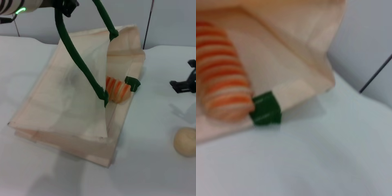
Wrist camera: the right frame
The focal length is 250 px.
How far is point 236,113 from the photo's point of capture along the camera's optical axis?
10.75 inches

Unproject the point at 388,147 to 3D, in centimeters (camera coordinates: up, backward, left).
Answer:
(-6.6, -33.7, -12.5)

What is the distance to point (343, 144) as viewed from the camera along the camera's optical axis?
1.044 ft

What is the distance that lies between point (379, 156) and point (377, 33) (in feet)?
0.56

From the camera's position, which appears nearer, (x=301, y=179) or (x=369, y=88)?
(x=301, y=179)

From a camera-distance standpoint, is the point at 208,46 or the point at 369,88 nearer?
the point at 208,46

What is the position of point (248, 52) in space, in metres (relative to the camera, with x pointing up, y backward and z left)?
(0.067, -0.361, 0.067)

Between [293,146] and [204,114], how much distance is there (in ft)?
0.36

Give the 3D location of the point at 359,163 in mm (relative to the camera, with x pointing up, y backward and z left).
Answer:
(-80, -308, -80)

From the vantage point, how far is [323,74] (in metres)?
0.38

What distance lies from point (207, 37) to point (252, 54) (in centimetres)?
6.9

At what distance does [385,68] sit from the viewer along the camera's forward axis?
36.6 cm

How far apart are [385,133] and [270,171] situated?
0.574ft

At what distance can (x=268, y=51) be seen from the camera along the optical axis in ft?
1.23

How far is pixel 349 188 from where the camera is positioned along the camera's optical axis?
11.18 inches

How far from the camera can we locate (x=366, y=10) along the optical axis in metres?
0.35

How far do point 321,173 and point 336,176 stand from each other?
0.059 feet

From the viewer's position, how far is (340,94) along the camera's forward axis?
1.216 ft

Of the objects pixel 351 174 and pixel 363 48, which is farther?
pixel 363 48

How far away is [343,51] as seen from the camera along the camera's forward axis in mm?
411

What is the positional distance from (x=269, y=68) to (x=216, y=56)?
82mm
